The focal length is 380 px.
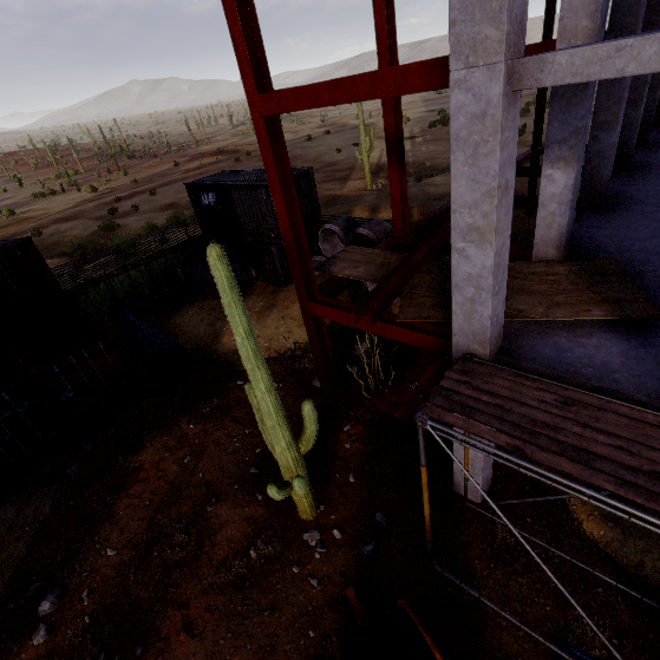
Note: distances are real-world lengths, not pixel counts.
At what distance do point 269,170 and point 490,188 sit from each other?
4.25 meters

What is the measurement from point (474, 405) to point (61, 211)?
7390 centimetres

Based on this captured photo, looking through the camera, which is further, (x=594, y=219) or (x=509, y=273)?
(x=594, y=219)

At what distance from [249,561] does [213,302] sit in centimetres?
1239

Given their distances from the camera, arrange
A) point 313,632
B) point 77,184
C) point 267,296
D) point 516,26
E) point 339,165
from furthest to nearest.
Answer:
point 77,184 → point 339,165 → point 267,296 → point 313,632 → point 516,26

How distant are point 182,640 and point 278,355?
8430 mm

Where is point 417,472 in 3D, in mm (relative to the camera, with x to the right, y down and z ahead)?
(2016, 3281, 8616)

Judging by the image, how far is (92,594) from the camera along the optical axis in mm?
7950

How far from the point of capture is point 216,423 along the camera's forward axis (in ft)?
37.7

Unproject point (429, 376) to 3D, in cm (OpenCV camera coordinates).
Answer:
(276, 127, 1036)

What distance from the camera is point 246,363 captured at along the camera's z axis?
6109mm

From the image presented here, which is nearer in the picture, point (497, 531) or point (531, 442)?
point (531, 442)

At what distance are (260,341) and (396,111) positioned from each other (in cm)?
903

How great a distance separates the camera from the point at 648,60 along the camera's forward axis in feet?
10.9

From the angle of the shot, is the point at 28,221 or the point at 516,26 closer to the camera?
the point at 516,26

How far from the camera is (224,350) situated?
14.8 metres

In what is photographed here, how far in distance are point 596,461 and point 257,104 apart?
715cm

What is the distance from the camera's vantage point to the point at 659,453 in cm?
388

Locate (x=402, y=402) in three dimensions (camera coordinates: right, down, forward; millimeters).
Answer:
(1834, 1823, 9509)

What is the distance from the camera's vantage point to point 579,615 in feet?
19.9

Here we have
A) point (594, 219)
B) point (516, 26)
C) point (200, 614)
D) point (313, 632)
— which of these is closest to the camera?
point (516, 26)

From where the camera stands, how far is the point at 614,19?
845 cm

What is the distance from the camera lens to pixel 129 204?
5738 centimetres
